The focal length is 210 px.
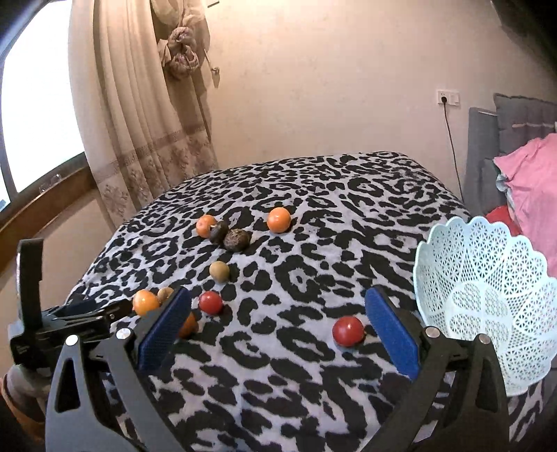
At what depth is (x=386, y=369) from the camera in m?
0.139

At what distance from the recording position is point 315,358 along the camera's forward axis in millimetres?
168

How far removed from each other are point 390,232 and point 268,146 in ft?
3.716

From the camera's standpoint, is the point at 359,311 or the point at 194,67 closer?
the point at 359,311

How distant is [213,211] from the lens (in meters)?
0.430

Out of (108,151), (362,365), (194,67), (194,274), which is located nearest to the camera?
(362,365)

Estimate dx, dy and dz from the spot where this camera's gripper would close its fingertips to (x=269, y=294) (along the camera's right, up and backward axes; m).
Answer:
(-0.008, -0.041, -0.114)

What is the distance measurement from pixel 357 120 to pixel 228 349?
1231mm

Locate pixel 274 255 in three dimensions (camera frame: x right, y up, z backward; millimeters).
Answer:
(-2, -38, -298)

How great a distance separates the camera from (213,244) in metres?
0.348

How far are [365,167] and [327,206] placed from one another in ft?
0.678

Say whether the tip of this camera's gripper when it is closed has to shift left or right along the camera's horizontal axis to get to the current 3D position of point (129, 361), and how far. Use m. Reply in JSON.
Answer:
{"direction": "left", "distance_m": 0.050}

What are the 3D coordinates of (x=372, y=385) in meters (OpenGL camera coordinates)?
(0.082, -0.133, -0.132)

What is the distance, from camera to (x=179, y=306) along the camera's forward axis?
93 millimetres

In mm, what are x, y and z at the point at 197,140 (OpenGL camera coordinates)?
(-514, 579, -1262)

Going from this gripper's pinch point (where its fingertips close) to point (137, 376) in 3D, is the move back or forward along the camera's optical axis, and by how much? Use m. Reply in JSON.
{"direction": "back", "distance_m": 0.085}

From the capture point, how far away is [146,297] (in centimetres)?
23.1

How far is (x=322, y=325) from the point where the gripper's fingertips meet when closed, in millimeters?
102

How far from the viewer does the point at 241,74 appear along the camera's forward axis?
1.037m

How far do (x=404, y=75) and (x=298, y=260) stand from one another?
4.079 feet

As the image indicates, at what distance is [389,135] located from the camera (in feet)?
3.359

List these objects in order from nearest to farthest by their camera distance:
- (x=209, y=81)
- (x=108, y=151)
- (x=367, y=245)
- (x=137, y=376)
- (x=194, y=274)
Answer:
(x=137, y=376) < (x=367, y=245) < (x=194, y=274) < (x=108, y=151) < (x=209, y=81)

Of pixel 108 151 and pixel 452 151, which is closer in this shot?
pixel 108 151

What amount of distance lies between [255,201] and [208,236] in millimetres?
121

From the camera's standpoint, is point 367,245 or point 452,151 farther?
point 452,151

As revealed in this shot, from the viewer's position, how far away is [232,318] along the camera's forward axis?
0.223m

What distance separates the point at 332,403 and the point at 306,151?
126.0cm
